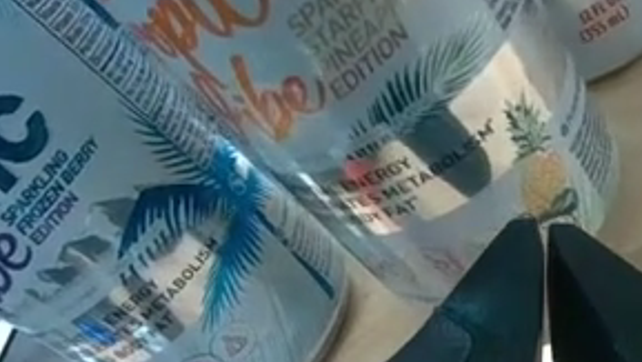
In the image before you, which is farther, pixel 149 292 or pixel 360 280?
pixel 360 280

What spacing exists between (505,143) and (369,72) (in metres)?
0.027

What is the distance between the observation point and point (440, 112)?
0.110 meters

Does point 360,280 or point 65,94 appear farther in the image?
point 360,280

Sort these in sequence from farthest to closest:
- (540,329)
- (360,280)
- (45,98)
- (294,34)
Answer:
(360,280)
(45,98)
(294,34)
(540,329)

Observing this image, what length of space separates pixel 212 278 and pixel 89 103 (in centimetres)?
4.2

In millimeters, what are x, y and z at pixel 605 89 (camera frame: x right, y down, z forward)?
(69, -22, 165)

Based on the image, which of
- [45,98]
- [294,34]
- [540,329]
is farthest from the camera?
[45,98]

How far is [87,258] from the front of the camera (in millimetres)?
144

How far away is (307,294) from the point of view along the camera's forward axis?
0.167 meters

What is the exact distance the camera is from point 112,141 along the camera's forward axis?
14.1 cm

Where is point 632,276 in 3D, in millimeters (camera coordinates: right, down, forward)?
(36, 11, 80)

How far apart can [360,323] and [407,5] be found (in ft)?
0.295

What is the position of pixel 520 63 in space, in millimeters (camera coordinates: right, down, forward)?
(32, -19, 113)

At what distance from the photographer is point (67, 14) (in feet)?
0.466

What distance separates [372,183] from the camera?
0.386 ft

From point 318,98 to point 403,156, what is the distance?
0.016 m

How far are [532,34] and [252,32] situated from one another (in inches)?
1.83

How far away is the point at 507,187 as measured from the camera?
0.118 metres

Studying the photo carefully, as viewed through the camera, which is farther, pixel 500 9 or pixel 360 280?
pixel 360 280

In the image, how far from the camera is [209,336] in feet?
0.515

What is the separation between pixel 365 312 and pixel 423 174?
0.216ft

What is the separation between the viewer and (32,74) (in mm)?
133
